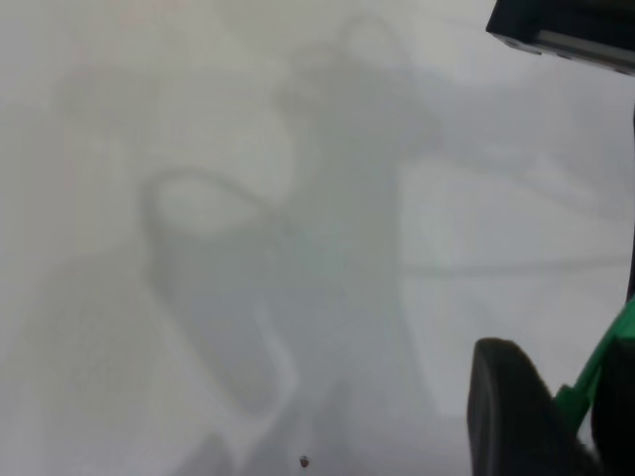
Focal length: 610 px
(1) For this image, determine the depth of the green strip at [597, 366]. I need it in m.
Solution: ~0.126 meters
(2) distance camera point [12, 369]
I need it in m.
Solution: ~0.231 meters
(3) Where along the depth axis is point [565, 94], counting from the camera? I need it in m.
Solution: ~0.412 meters
(4) For this image, determine the depth of point [82, 231]. I need it in m.
Solution: ~0.259 meters
